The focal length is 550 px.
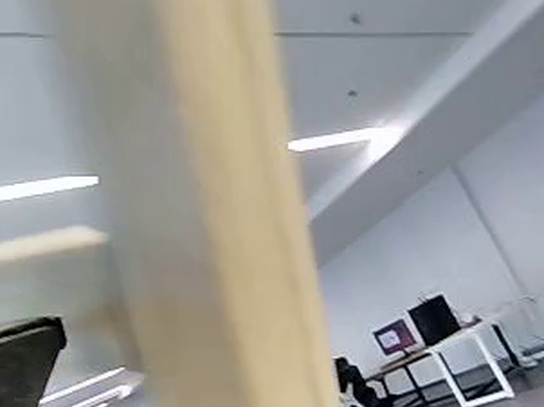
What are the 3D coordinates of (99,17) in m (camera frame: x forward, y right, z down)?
(0.099, -0.027, -0.029)

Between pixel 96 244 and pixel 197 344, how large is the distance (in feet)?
0.131

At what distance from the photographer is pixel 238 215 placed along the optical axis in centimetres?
8.2

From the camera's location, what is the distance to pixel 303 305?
0.284 ft

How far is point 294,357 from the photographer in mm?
85

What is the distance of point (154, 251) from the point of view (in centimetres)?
10.0

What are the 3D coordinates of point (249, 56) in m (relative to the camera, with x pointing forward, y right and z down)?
(0.085, -0.003, -0.021)

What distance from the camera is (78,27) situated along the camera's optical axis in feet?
0.348

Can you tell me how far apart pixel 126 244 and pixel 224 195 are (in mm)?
35

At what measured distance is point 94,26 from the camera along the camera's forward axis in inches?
3.98

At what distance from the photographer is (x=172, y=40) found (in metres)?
0.082

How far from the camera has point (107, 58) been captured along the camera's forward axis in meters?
0.100

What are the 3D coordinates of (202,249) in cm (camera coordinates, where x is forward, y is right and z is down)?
(8.5, -1.0, 0.7)

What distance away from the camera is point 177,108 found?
8.3 cm

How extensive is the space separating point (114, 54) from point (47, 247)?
4.5 cm
